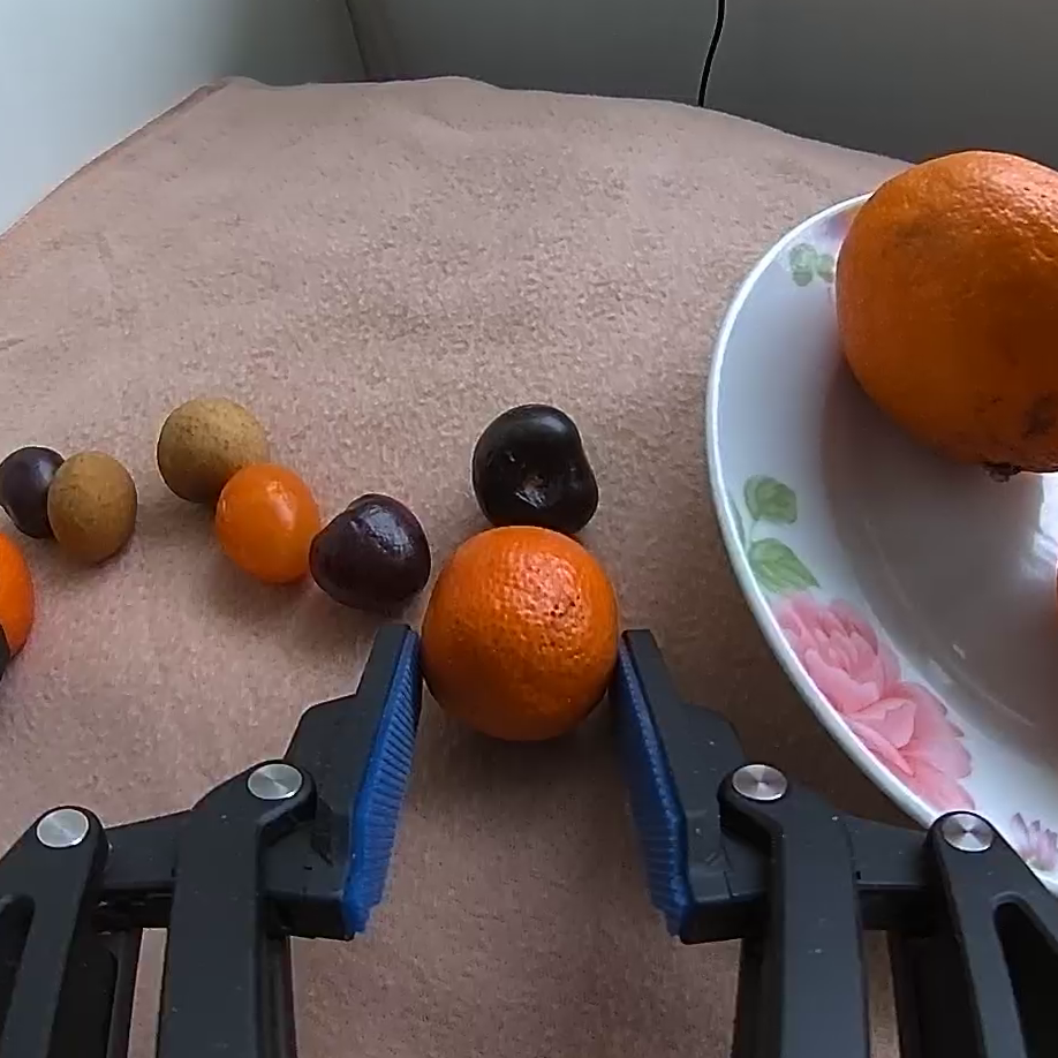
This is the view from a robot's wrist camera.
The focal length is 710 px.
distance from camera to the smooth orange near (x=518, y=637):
10.4 centimetres
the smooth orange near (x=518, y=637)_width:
3.1 centimetres
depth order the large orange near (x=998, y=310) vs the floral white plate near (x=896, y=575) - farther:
The floral white plate
